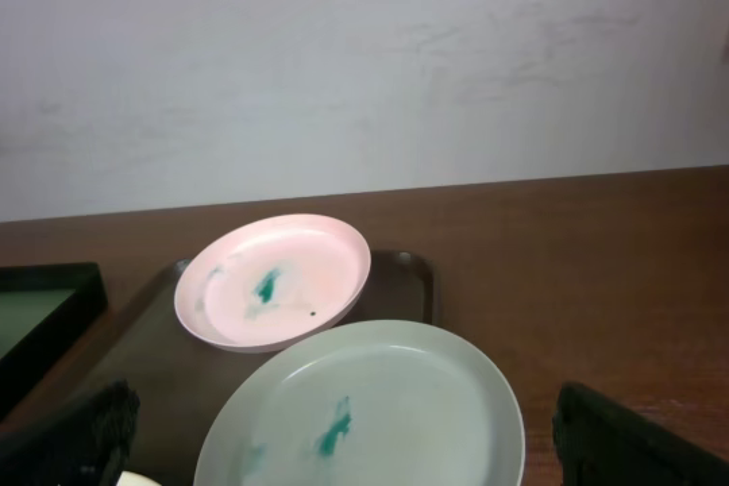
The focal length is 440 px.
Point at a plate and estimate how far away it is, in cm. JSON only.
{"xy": [380, 405], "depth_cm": 29.9}
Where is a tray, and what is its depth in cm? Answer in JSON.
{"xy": [185, 375], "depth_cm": 35.4}
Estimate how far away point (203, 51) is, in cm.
57.0
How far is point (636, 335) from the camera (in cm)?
32.8
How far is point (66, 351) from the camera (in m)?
0.40
